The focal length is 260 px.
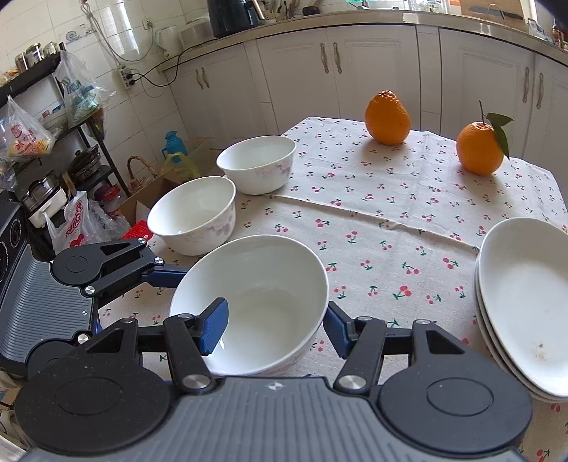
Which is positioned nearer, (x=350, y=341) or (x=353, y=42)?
(x=350, y=341)

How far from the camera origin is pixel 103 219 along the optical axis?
0.997m

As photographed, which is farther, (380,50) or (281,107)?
(281,107)

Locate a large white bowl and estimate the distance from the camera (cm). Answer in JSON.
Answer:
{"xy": [263, 301], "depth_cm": 18.4}

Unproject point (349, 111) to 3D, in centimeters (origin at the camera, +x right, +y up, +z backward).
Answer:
(33.1, 59.0, -104.0)

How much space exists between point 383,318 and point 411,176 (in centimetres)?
23.1

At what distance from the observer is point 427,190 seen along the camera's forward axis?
307 mm

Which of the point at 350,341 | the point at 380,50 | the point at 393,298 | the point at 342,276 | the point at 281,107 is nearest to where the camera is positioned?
the point at 350,341

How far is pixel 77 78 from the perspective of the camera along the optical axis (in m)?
0.764

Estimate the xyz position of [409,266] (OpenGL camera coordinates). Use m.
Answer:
(0.130, -0.021, -0.233)

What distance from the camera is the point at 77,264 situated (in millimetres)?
153

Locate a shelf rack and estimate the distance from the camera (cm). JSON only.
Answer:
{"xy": [105, 173], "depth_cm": 116.3}

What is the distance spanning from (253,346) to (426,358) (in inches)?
4.76

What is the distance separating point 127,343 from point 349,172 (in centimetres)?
36.2

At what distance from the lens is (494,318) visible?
0.160m

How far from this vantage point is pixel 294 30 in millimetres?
869

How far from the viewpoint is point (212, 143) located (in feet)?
5.722

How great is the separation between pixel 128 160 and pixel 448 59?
174.7 centimetres

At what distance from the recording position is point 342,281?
239 mm
